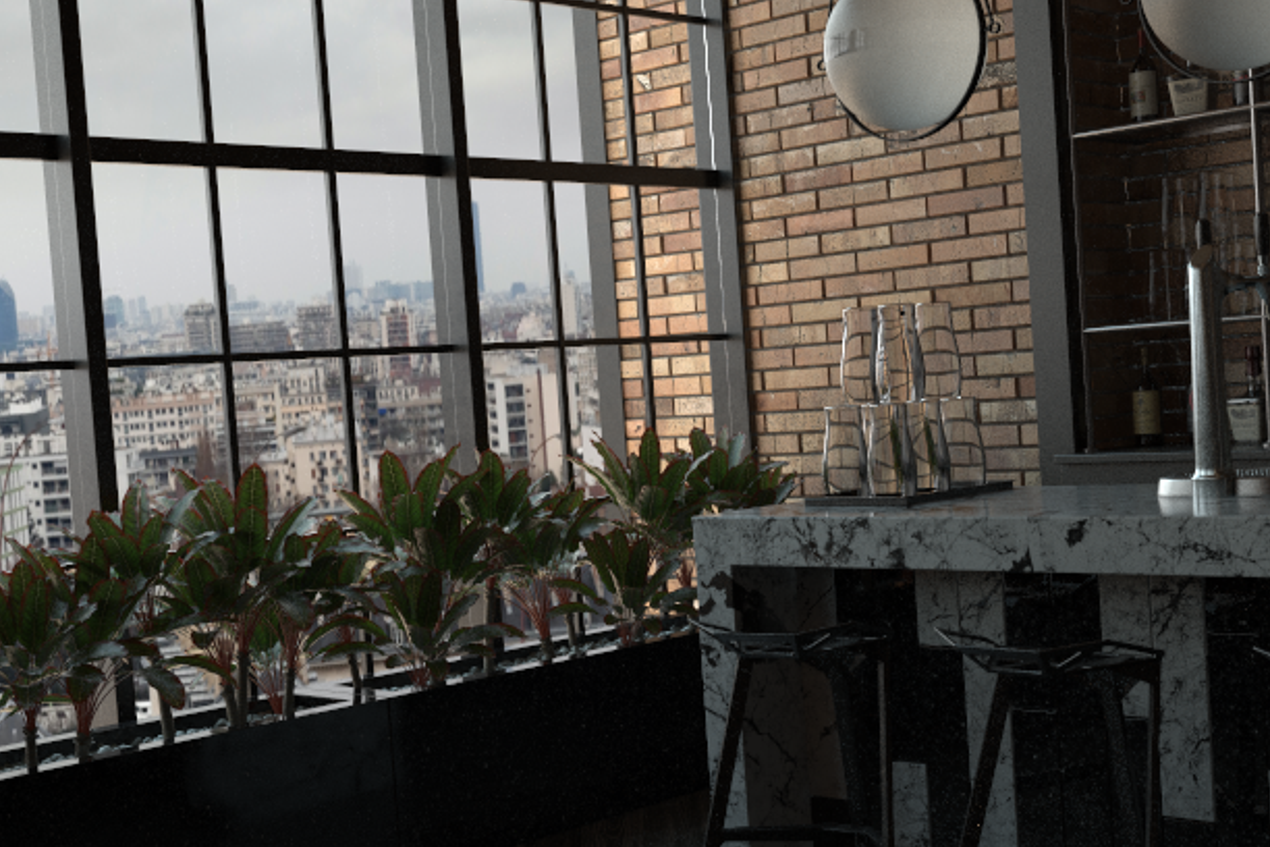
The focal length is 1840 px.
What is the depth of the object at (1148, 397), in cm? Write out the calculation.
Opposite edges: (1143, 347), (1142, 447)
Physical size ≈ 29.9 cm
Size in pixels = √((1143 - 1142)² + (447 - 347)²) = 100 px
Distance from the camera = focal length × physical size / size in pixels = 1840 × 29.9 / 100 = 550.2 cm
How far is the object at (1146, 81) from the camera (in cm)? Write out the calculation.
Opposite edges: (1141, 28), (1149, 121)
Physical size ≈ 27.6 cm
Size in pixels = √((1149 - 1141)² + (121 - 28)²) = 93 px
Distance from the camera = focal length × physical size / size in pixels = 1840 × 27.6 / 93 = 546.1 cm
